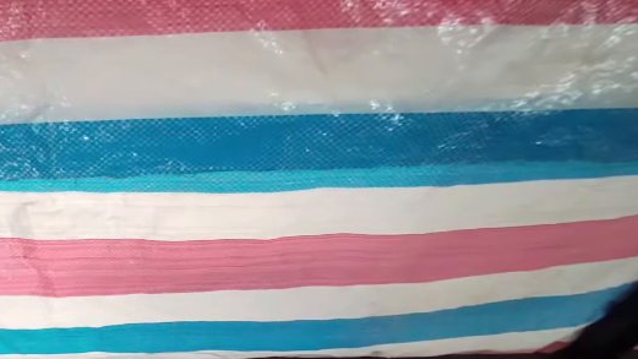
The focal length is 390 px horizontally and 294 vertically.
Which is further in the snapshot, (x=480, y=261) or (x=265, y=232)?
(x=480, y=261)

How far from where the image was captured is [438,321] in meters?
0.502

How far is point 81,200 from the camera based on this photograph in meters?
0.274

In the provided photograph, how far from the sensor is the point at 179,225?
0.304 metres

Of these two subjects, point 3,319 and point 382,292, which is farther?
point 382,292

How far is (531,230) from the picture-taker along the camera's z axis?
1.478ft

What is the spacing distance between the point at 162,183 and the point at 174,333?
219 millimetres

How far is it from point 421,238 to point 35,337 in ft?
1.282

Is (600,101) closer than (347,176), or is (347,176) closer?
(347,176)

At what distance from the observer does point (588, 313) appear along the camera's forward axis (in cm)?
63.5

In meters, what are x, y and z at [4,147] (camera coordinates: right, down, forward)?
(-0.197, -0.042, 0.221)

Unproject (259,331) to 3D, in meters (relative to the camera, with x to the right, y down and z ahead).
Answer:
(-0.046, 0.205, 0.397)

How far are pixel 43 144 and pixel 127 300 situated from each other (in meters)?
0.189

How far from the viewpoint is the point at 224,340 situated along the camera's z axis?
1.284ft

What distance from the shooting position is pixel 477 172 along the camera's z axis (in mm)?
376

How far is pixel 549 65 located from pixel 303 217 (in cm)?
17.7

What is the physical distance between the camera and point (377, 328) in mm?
466

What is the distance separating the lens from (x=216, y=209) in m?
0.311

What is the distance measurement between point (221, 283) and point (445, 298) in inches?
9.46

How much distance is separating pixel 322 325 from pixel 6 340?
1.138ft

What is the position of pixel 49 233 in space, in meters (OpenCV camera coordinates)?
(-0.206, 0.044, 0.268)
